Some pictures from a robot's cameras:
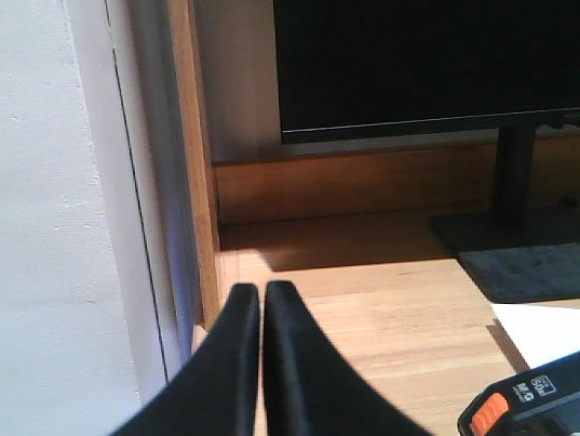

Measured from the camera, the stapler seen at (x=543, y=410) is 32.4 cm away.
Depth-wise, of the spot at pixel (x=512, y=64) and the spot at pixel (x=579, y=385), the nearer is the spot at pixel (x=579, y=385).
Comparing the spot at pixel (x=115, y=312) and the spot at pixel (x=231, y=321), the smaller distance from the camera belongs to the spot at pixel (x=231, y=321).
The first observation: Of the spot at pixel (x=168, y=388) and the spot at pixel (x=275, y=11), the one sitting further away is the spot at pixel (x=275, y=11).
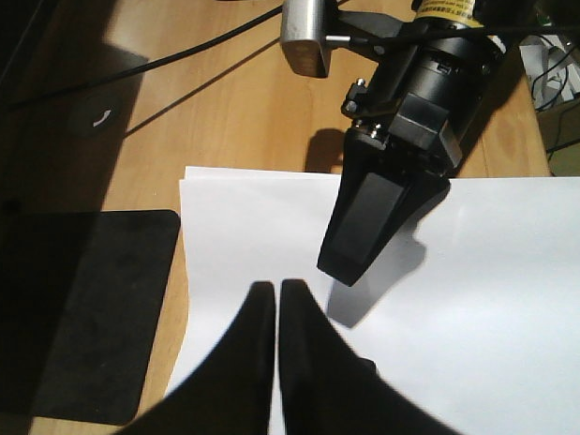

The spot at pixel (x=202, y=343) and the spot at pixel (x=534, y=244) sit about 23.7 cm from each other.
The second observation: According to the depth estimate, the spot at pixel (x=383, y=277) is 33.3 cm from the camera.
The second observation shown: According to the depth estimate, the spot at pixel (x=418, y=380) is 30.0 cm from the camera.
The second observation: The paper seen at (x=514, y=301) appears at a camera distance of 30.6 cm.
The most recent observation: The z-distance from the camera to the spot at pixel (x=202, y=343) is 33.2 cm.
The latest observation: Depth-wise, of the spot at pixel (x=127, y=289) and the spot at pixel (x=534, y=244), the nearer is the spot at pixel (x=534, y=244).
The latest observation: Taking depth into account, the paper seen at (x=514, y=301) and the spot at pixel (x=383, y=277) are 8.3 cm apart.
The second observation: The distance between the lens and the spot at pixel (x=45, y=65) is 48.4 cm.
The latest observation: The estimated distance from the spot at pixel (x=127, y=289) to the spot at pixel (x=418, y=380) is 22.5 cm.
